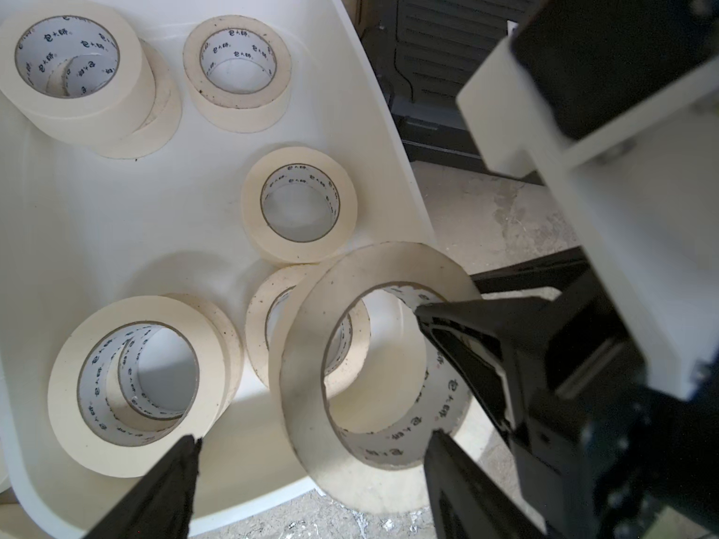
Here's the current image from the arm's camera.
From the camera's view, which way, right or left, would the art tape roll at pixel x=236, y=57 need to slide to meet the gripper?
right
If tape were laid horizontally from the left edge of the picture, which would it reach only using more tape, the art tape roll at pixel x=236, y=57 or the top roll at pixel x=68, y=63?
the art tape roll
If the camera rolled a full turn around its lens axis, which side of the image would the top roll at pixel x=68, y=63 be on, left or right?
left
